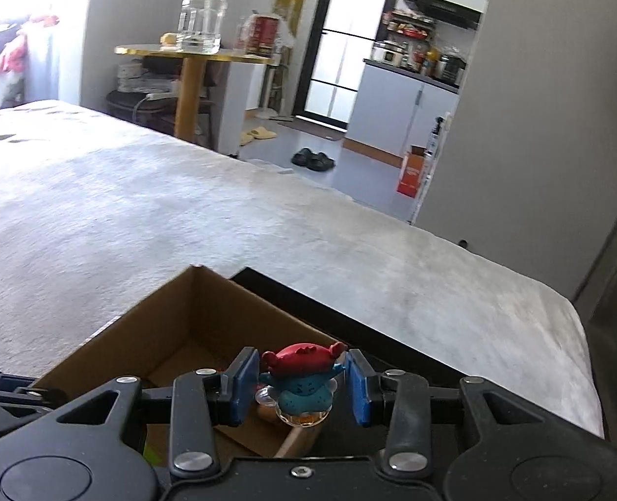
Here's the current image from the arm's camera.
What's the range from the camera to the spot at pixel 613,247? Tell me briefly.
Close to 1.1 metres.
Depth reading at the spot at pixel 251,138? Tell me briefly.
About 2.3 metres.
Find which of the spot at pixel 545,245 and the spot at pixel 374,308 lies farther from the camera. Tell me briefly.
I think the spot at pixel 545,245.
